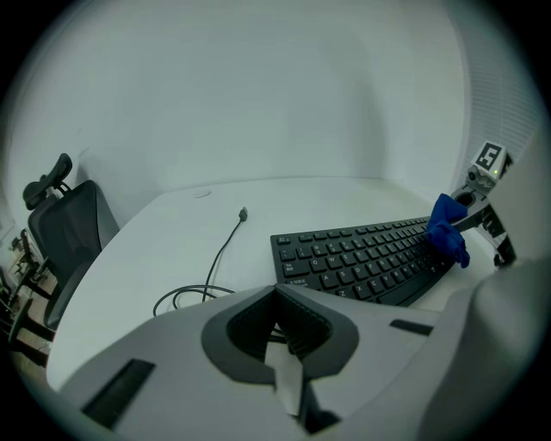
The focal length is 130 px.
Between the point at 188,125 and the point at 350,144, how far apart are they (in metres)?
0.58

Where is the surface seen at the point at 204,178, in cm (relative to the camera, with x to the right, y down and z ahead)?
(-25.1, -15.0, 41.5)

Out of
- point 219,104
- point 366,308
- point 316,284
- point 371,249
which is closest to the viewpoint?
point 366,308

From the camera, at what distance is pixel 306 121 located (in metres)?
0.36

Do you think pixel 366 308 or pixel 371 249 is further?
pixel 371 249

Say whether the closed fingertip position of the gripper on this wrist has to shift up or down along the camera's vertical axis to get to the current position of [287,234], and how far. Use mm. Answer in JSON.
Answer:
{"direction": "up", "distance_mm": 35}

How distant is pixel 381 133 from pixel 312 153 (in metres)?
0.36

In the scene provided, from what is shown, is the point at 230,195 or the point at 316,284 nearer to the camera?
the point at 316,284

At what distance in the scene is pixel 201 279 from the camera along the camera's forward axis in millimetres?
139

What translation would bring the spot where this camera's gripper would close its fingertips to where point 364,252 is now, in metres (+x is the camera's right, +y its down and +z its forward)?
(0.100, -0.015, 0.027)

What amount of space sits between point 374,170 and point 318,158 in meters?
0.30

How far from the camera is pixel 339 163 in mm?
458

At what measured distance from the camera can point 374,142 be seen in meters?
0.42

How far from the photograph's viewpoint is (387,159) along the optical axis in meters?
0.47

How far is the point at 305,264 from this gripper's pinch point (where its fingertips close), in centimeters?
3.2

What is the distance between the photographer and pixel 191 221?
0.792ft

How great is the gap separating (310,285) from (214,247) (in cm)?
14.5

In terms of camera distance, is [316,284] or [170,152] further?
[170,152]

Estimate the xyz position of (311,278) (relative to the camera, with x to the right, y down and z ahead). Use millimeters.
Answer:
(35, 56, 118)

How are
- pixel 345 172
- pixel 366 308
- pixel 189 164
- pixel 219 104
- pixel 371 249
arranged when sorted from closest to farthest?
pixel 366 308 → pixel 371 249 → pixel 219 104 → pixel 189 164 → pixel 345 172

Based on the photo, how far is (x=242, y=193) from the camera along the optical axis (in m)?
0.35

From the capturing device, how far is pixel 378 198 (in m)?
0.32

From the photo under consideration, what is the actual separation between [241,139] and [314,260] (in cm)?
41.5

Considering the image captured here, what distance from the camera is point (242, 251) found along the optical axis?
17.9 centimetres

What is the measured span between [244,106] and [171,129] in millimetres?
250

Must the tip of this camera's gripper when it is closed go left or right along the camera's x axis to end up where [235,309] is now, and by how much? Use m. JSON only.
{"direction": "left", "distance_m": 0.030}

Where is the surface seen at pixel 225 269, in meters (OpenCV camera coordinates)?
(-0.064, 0.061, 0.154)
